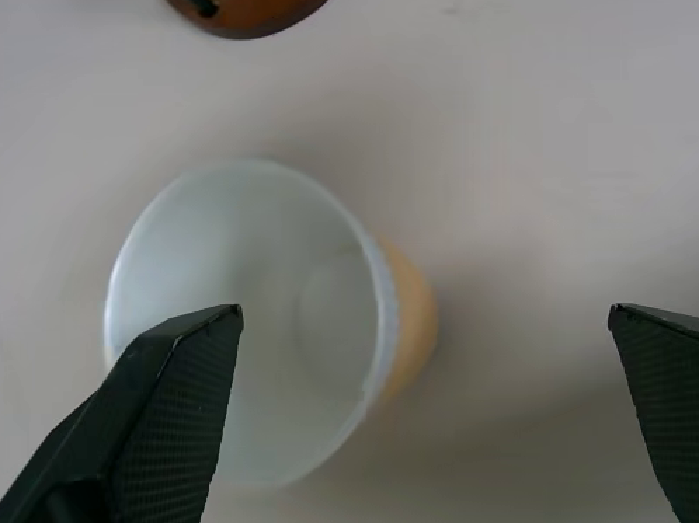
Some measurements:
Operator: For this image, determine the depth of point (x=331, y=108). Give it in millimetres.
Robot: 220 mm
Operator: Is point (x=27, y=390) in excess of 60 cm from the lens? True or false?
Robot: false
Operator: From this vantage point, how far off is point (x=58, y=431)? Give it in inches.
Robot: 2.5 in
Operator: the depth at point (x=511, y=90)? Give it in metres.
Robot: 0.193 m
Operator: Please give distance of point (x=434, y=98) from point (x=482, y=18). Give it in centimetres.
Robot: 3.3 cm
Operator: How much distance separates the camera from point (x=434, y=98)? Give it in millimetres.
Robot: 204 mm
